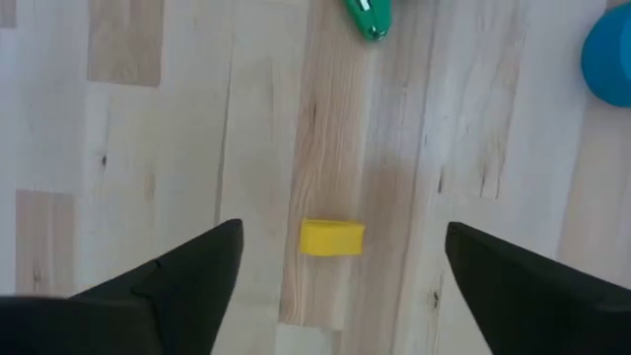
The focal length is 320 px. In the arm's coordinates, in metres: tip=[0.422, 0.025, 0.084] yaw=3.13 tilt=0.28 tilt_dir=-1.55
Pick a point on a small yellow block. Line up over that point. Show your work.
Small yellow block: at (332, 237)
Going straight down, the gripper lands at: (334, 196)
Offset right in the picture: about -0.002 m
Offset up in the picture: about -0.022 m
Picture right, in the arm's axes = (cos(yaw), sin(yaw)) = (cos(3.13), sin(3.13)) = (-1.000, 0.012)
Picture up, in the arm's axes = (-sin(yaw), cos(yaw)) = (-0.012, -1.000)
Move = offset right * picture right + offset up * picture up = -0.002 * (-1.000, 0.012) + (-0.022) * (-0.012, -1.000) = (0.002, 0.022) m
Target = tip + move = (0.422, 0.025) + (0.002, 0.022) = (0.424, 0.047) m
Length of the move = sqrt(0.002^2 + 0.022^2) = 0.022 m
Lined up already (within 0.02 m)? 0.022 >= 0.02, so no
